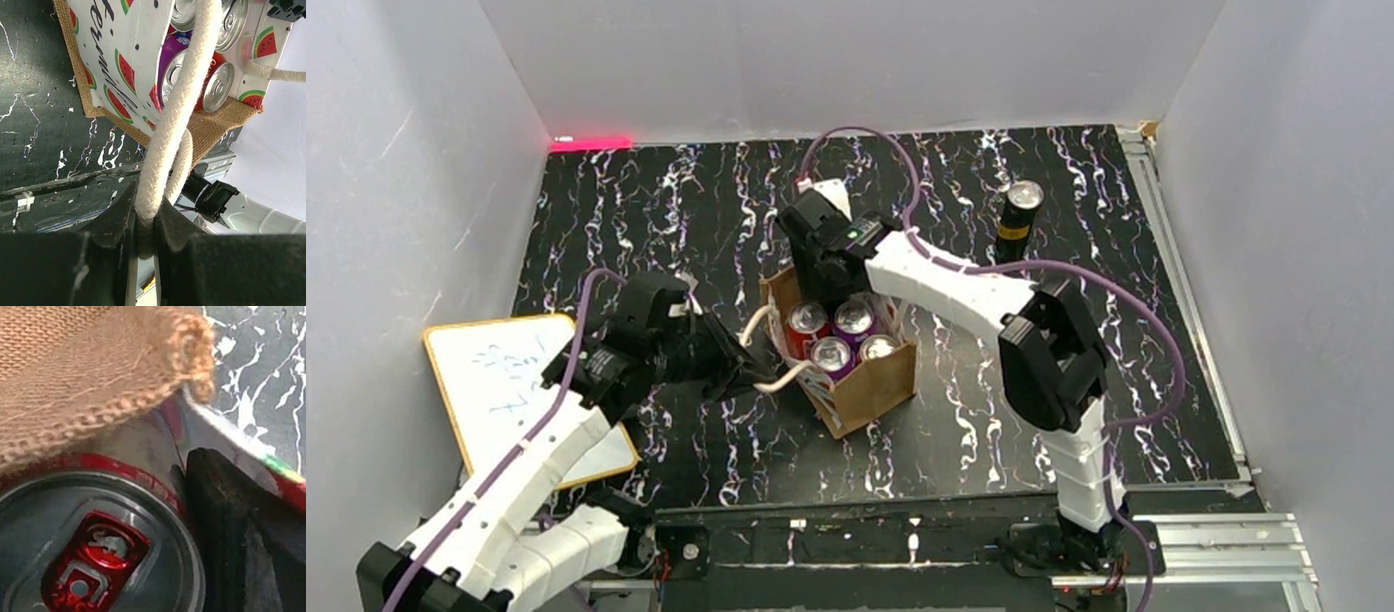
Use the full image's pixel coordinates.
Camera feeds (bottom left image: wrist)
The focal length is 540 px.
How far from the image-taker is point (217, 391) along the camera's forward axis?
0.237 m

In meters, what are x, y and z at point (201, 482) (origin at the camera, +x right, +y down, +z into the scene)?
(0.010, 0.005, 0.118)

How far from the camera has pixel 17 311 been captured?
0.654 ft

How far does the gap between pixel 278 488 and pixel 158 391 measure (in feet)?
0.124

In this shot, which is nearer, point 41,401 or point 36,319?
point 41,401

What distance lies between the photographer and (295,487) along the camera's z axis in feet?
0.337

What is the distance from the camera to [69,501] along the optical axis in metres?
0.102

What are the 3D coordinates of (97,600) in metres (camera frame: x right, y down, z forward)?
(-0.011, 0.027, 0.106)

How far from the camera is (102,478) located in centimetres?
10.1

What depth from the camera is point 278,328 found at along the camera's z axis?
229 mm

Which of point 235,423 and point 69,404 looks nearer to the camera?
point 69,404

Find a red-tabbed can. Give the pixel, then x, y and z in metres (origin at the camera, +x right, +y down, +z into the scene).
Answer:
[25,537], at (-0.024, 0.015, 0.103)

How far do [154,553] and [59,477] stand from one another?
2.4 cm

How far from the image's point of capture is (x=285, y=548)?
76mm

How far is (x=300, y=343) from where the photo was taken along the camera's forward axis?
0.232m

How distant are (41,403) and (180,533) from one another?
0.036 meters

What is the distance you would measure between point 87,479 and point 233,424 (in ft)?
0.497
